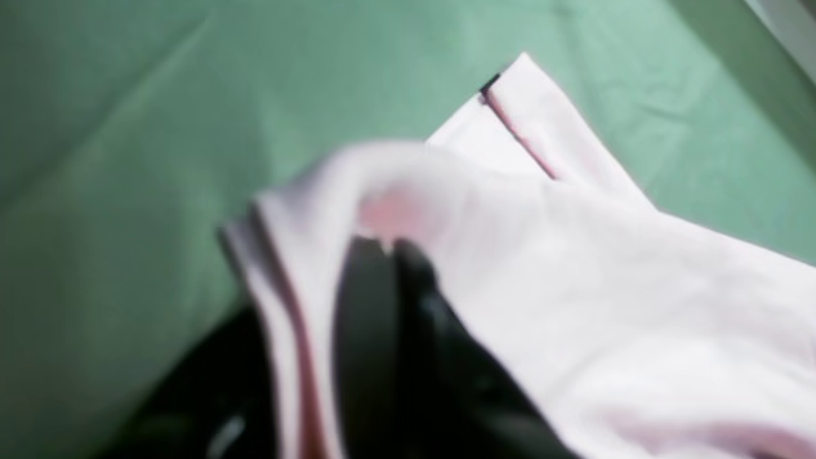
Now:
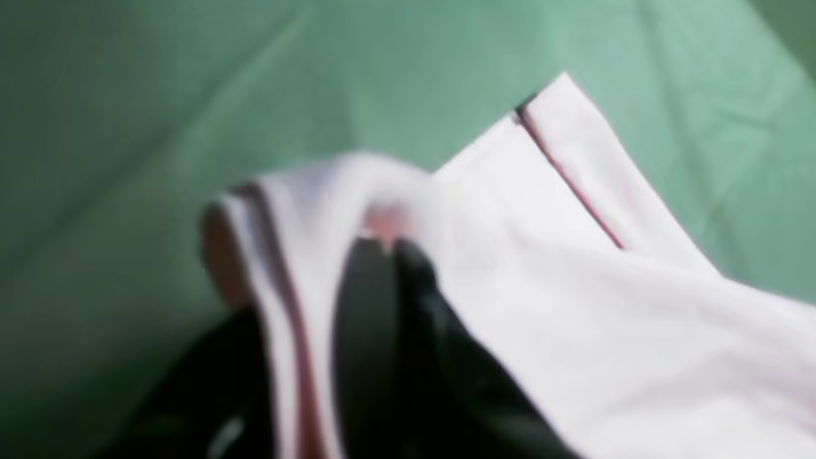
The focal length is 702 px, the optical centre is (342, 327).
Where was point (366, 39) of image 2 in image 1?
[274, 44]
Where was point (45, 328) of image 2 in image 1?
out of view
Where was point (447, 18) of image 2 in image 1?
[359, 21]
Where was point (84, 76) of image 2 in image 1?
out of view
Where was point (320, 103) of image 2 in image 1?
[226, 111]
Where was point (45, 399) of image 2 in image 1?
out of view
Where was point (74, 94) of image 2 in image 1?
out of view
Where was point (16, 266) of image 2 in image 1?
out of view
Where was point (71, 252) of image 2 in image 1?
out of view
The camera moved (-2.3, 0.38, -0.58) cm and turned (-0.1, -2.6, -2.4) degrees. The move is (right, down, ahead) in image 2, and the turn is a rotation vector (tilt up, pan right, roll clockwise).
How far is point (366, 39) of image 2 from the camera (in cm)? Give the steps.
In image 1: (274, 44)
Lens distortion: small
Corrected for the turn = (274, 44) rotated by (0.1, 2.6, 2.4) degrees = (318, 41)
Disparity in x = 318 - 366 = -48 px
Pixels from centre = 318 - 342 = -24 px
Depth = (focal length * move right - pixels from centre * move ahead) / disparity = (702 * (-2.3) - (-24) * (-0.58)) / (-48) = (-1614.6 - 13.92) / (-48) = -1628.52 / (-48) = 33.9 cm
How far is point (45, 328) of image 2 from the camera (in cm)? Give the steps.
In image 1: out of view, so can't triangulate
Estimated depth ~ 25.6 cm
